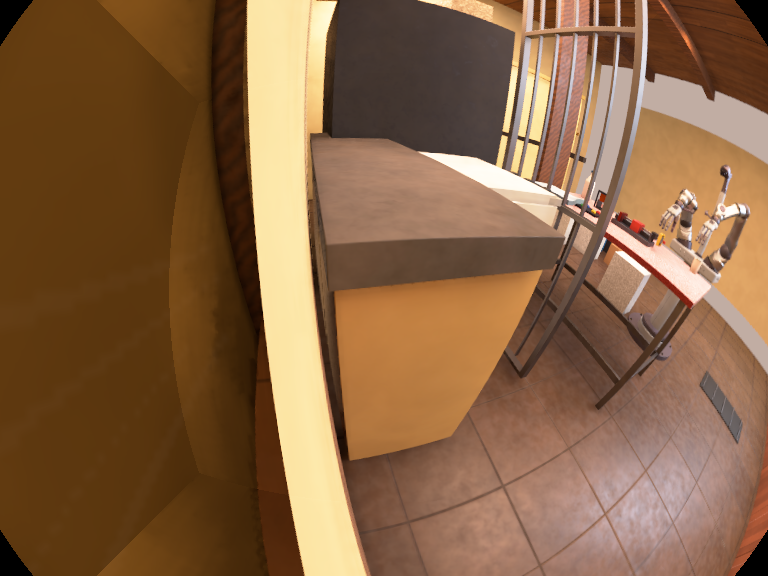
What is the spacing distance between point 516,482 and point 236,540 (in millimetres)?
1072

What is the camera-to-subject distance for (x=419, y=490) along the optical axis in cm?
81.7

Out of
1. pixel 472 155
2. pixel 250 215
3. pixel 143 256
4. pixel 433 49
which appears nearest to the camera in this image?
pixel 143 256

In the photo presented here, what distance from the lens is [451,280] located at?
17.24 inches

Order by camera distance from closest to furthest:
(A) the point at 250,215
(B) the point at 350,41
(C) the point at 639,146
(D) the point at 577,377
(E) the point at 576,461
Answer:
(A) the point at 250,215
(E) the point at 576,461
(B) the point at 350,41
(D) the point at 577,377
(C) the point at 639,146

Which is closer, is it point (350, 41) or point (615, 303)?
point (350, 41)

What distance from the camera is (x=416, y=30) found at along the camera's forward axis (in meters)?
0.96

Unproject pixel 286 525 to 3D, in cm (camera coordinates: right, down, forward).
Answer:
(-7.2, 17.6, 14.0)

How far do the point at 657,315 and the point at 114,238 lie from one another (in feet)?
8.76

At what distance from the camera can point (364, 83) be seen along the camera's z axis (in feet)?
3.64

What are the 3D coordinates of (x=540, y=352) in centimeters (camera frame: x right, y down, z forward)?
(71.2, 29.3, 108.1)

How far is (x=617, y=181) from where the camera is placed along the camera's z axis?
60.4cm

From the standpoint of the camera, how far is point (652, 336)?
137.6 cm

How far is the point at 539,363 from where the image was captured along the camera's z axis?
52.62 inches

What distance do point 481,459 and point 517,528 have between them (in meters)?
0.35

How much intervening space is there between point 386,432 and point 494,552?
2.152 feet

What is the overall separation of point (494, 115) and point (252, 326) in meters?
1.70

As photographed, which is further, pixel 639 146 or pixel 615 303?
pixel 639 146

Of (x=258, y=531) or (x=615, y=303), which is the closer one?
(x=258, y=531)

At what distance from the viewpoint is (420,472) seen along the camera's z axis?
877 mm

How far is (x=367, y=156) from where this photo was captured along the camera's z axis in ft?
2.65

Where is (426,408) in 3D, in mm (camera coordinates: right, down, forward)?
(120, 340, 715)

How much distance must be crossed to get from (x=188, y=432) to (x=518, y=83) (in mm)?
1510
